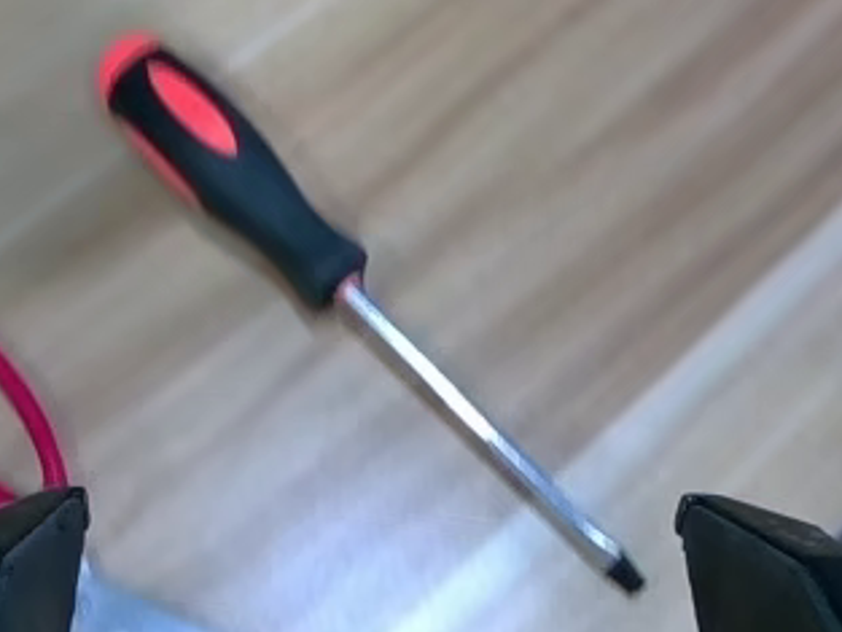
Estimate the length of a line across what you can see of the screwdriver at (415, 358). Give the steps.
Physical size ≈ 18.3 cm
Edge pixels: (107, 51), (642, 585)
Size in pixels = √((642 − 107)² + (585 − 51)²) = 756 px
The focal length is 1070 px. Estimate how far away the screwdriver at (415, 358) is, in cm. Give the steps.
Distance from the camera = focal length × physical size / size in pixels = 1070 × 18.3 / 756 = 25.9 cm
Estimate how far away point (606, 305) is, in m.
0.255
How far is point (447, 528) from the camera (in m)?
0.239
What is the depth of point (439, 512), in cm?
24.1
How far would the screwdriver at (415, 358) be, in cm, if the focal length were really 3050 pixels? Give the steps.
Distance from the camera = focal length × physical size / size in pixels = 3050 × 18.3 / 756 = 73.8 cm
